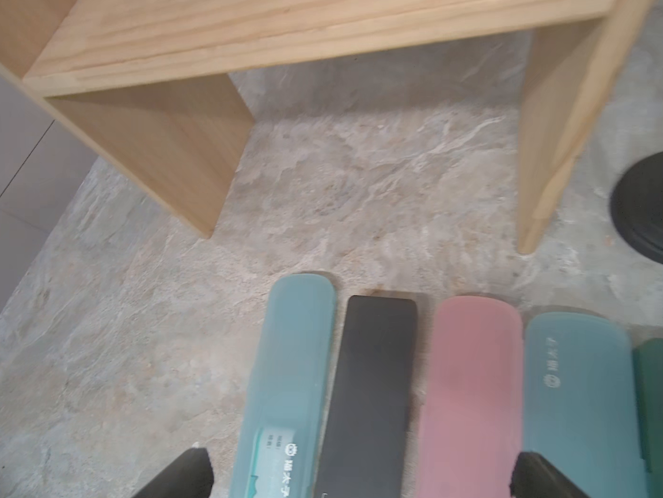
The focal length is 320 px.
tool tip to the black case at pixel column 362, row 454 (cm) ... 19.5
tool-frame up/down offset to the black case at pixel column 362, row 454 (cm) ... down by 15.5
